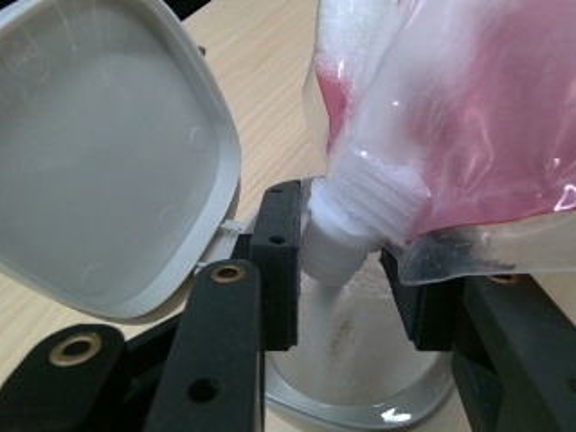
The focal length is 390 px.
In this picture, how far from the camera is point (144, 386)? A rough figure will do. 7 centimeters.
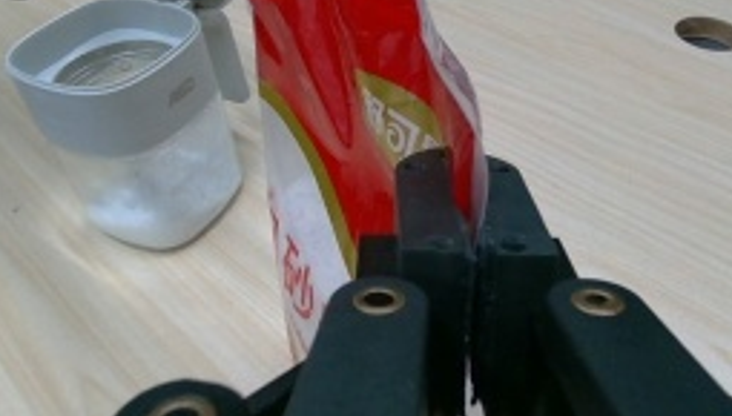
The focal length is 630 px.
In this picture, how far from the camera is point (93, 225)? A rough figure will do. 35 centimeters.
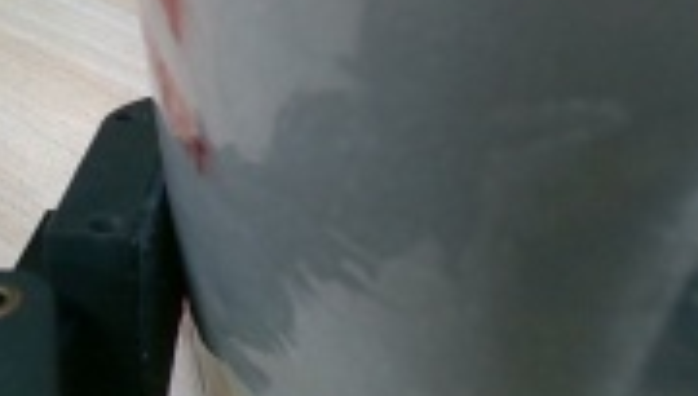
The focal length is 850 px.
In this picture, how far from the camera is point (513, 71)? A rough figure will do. 5 centimeters.
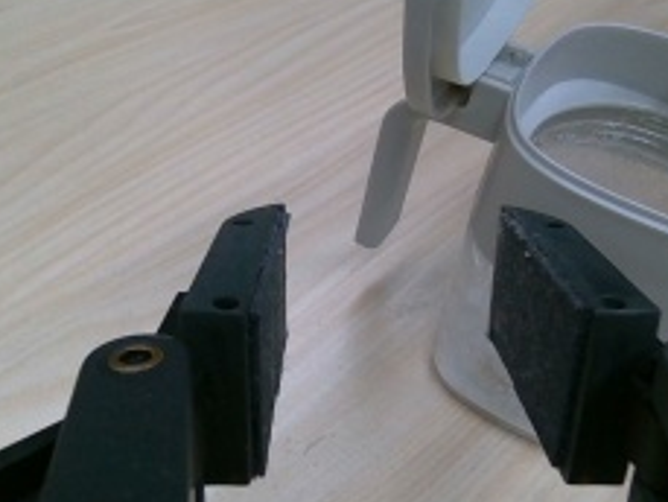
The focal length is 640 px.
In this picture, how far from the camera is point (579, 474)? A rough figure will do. 8 centimeters.
